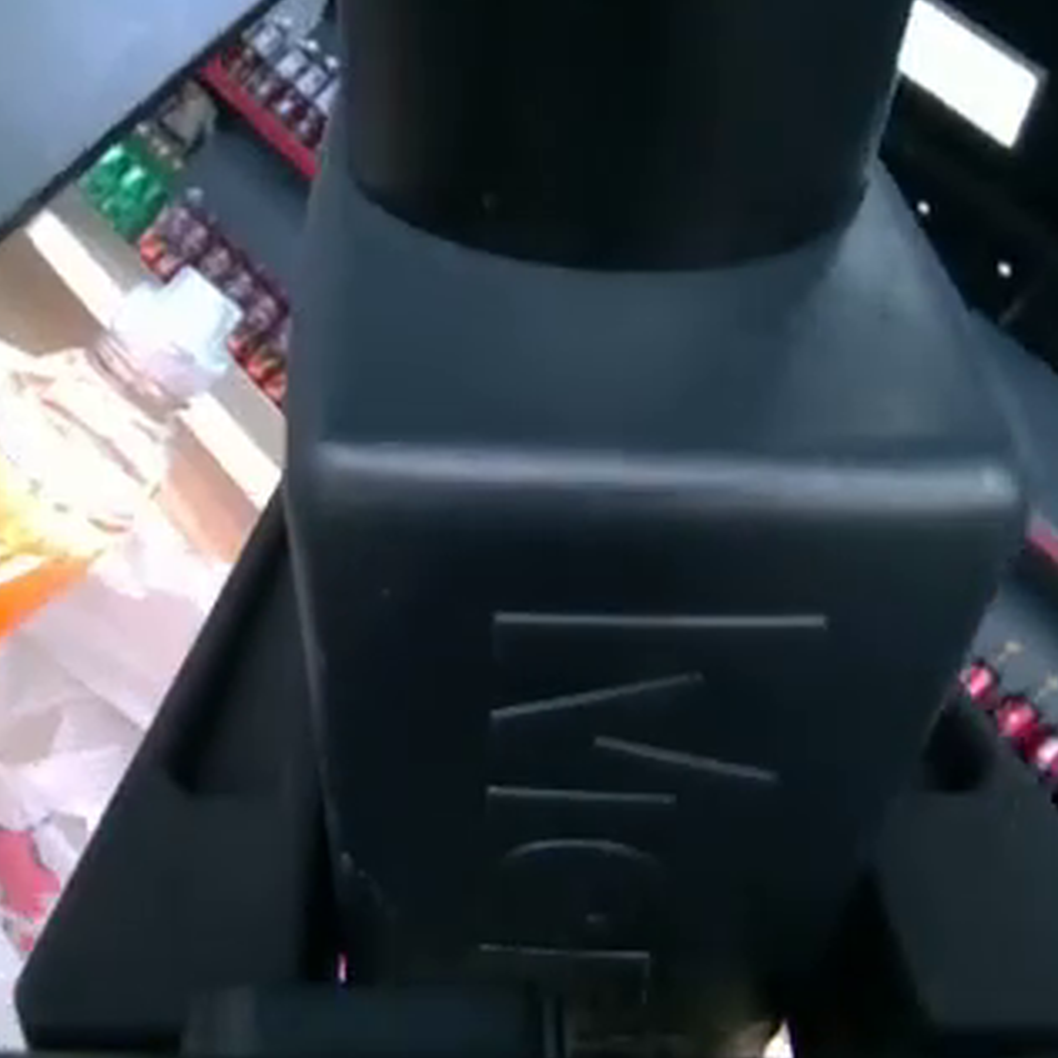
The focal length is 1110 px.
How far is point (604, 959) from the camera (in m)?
0.078
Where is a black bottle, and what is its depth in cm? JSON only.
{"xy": [657, 503], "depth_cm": 5.3}
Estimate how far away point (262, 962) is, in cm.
6.9
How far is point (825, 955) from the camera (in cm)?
7.9
